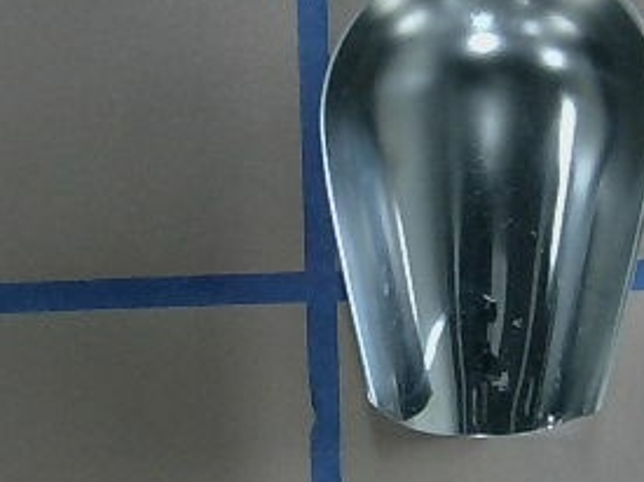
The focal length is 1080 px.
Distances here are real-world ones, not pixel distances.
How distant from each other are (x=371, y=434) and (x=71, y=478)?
0.326ft

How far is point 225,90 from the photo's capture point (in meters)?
0.36

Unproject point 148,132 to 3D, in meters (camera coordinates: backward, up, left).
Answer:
(-0.356, 0.036, 0.057)

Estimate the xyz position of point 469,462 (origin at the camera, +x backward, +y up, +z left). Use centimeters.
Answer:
(-34.6, -7.1, -4.7)

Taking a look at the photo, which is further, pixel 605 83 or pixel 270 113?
pixel 270 113

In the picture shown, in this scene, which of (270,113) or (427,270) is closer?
(427,270)

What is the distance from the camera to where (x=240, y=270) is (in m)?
0.35

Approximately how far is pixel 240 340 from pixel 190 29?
0.340ft

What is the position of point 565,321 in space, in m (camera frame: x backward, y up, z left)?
(-0.321, -0.024, -0.072)

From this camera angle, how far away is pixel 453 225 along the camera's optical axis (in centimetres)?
32.1

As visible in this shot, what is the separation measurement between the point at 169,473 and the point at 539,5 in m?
0.18

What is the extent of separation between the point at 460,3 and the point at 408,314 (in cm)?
9.2

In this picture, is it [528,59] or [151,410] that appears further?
[151,410]

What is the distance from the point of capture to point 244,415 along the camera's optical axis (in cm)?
35.0

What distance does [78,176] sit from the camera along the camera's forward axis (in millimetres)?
357

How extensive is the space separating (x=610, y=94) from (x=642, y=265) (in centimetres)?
6.6

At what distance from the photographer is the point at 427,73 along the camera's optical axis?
1.030 feet

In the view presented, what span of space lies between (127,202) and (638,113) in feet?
0.53

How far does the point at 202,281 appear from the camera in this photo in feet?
1.16

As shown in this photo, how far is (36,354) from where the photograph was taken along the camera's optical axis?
354mm

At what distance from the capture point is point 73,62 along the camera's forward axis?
0.36 metres
